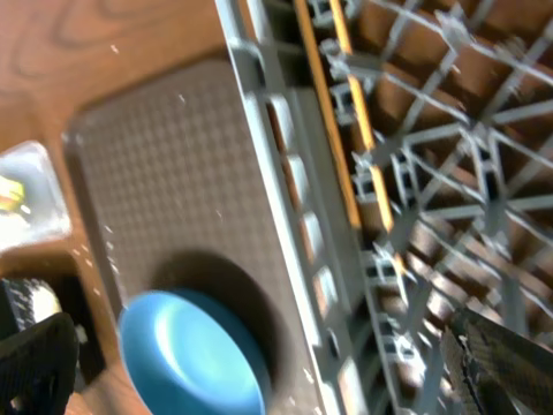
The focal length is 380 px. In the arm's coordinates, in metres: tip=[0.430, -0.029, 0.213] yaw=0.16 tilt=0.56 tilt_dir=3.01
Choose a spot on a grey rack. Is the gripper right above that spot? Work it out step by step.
Grey rack: at (371, 339)
Spot straight below the gripper: (406, 188)
Offset right in the image: about -0.012 m
Offset up in the image: about -0.127 m
Image right, in the arm's axes = (cos(yaw), sin(yaw)) = (cos(0.16), sin(0.16)) = (0.987, 0.159)
Image up, in the arm's axes = (-sin(yaw), cos(yaw)) = (-0.159, 0.987)
Move = offset right * image right + offset up * image up = -0.012 * (0.987, 0.159) + (-0.127) * (-0.159, 0.987) = (0.008, -0.127) m
Target = tip + move = (0.430, -0.029) + (0.008, -0.127) = (0.438, -0.156) m
Distance to move = sqrt(0.008^2 + (-0.127)^2) = 0.127 m
Lined up (within 0.02 m)? 0.127 >= 0.02, so no
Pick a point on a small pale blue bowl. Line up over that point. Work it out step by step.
Small pale blue bowl: at (190, 352)
Spot straight below the gripper: (406, 188)
Offset right in the image: about -0.225 m
Offset up in the image: about -0.236 m
Image right, in the arm's axes = (cos(yaw), sin(yaw)) = (cos(0.16), sin(0.16)) = (0.987, 0.159)
Image up, in the arm's axes = (-sin(yaw), cos(yaw)) = (-0.159, 0.987)
Move = offset right * image right + offset up * image up = -0.225 * (0.987, 0.159) + (-0.236) * (-0.159, 0.987) = (-0.185, -0.269) m
Target = tip + move = (0.430, -0.029) + (-0.185, -0.269) = (0.245, -0.298) m
Distance to move = sqrt((-0.185)^2 + (-0.269)^2) = 0.326 m
Lined up before the move (within 0.02 m)? 0.326 >= 0.02, so no
